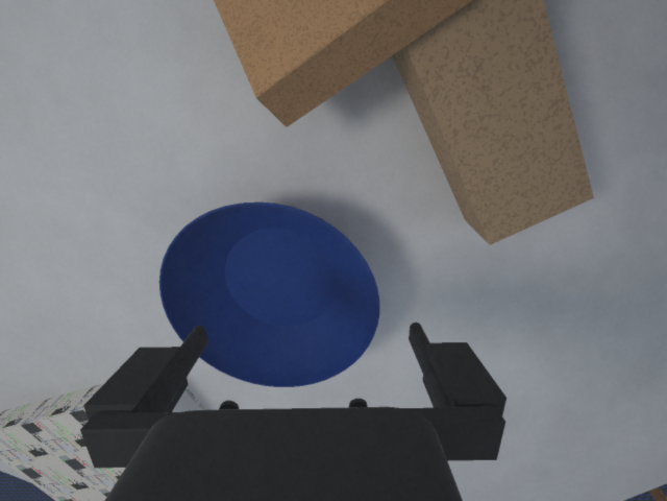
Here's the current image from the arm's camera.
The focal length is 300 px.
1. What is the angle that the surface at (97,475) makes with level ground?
0°
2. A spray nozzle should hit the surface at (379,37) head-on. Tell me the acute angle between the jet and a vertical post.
56°
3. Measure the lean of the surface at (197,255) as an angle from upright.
41°
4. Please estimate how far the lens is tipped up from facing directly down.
26°
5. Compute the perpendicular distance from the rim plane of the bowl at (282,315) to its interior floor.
3.1 cm
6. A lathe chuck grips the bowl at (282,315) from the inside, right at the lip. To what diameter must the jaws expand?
12.4 cm
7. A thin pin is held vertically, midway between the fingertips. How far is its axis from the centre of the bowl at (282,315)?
3.1 cm
